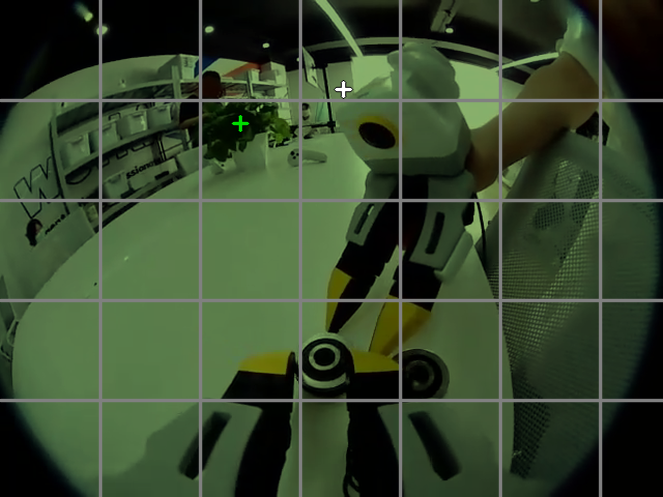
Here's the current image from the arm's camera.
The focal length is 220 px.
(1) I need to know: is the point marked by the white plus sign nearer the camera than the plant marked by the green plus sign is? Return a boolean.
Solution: False
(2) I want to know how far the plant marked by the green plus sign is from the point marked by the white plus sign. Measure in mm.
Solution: 5340
